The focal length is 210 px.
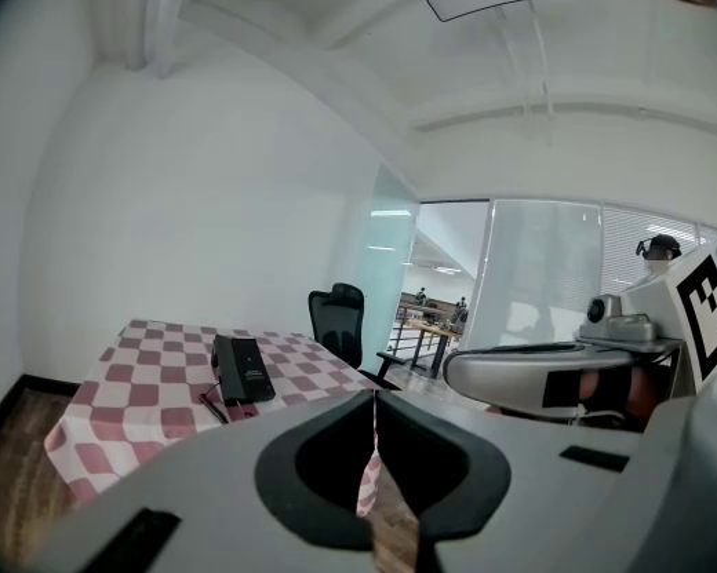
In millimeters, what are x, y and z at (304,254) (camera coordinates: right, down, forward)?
(-440, -261, 1649)

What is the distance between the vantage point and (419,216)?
2.71 meters

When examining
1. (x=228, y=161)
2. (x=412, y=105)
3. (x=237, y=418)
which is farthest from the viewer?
(x=412, y=105)

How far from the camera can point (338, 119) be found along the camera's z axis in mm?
1574

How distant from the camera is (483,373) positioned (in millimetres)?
97

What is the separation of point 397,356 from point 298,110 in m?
3.43

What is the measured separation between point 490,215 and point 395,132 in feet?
5.25

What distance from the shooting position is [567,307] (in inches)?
52.57

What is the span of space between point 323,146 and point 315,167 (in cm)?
21.2

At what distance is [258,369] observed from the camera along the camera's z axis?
486mm

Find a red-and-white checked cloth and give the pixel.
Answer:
[141, 396]

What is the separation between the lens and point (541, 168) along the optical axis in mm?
1537

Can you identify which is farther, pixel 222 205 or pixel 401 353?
pixel 401 353

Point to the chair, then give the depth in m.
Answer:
(335, 321), 1.516 m

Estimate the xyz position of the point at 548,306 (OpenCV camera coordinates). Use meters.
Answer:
(1.713, 0.182, 1.458)

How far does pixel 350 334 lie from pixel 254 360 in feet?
3.69

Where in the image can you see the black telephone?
(243, 368)

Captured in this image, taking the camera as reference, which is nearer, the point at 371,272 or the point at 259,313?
the point at 259,313

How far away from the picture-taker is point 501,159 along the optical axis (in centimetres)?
182.6

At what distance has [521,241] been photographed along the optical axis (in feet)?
5.50
